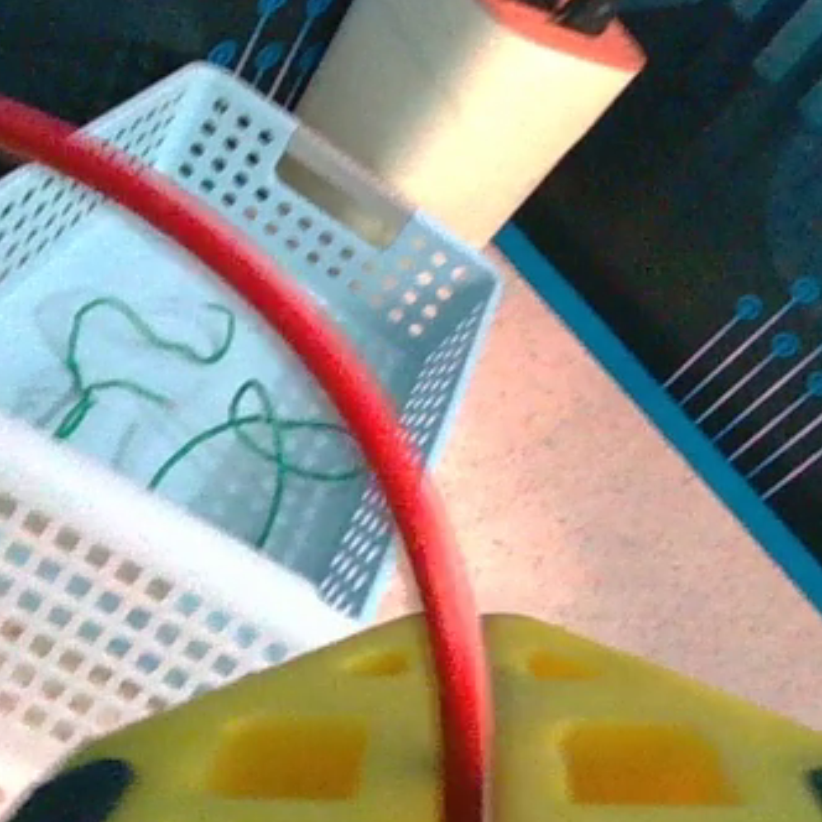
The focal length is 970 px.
Q1. If the two vertical halves of the frame changed places, would the part of the white perforated plastic basket @ [77, 605] be found to the right of the centre line?
A1. yes

Q2. The white perforated plastic basket @ [77, 605] sits toward which compass direction, east or west, if this photo was taken with the camera level and looking south?
A2. east

